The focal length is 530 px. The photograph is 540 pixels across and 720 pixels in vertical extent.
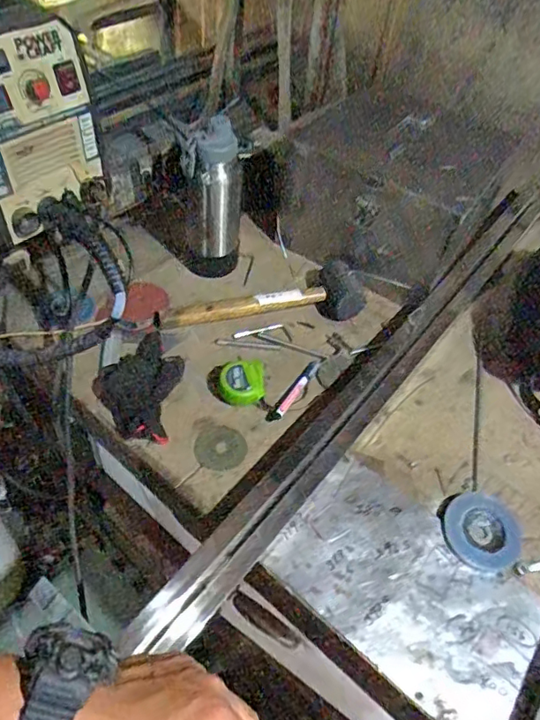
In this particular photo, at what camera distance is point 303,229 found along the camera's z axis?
3.202 feet

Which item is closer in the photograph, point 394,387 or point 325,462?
point 325,462

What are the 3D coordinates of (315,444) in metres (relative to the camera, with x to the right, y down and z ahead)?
(0.059, 0.110, 0.697)

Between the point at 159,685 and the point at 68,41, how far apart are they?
64.3 centimetres

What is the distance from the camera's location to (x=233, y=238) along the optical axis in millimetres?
919

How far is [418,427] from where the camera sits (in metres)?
0.77

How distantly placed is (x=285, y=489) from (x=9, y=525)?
0.74m

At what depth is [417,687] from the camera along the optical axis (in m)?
0.56

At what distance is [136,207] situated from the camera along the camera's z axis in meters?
0.91

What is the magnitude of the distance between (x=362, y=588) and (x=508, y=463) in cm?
28.7

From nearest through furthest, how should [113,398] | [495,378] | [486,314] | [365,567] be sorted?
1. [365,567]
2. [113,398]
3. [495,378]
4. [486,314]

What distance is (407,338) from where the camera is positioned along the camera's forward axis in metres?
0.84

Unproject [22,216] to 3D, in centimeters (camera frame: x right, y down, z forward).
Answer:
(-31.1, -18.0, 67.1)

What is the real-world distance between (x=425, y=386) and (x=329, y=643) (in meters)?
0.39

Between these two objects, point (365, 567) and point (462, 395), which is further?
point (462, 395)

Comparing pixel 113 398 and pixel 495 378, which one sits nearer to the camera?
pixel 113 398

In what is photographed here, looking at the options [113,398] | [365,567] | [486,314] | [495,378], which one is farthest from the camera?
[486,314]

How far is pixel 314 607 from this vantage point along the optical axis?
603 mm

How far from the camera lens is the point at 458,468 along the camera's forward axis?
73.6cm

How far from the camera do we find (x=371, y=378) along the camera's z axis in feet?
2.55

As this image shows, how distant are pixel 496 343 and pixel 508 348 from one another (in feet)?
0.15

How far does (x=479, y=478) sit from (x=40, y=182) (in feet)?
2.28

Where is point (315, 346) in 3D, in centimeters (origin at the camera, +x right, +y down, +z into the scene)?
(7.2, -2.2, 85.0)
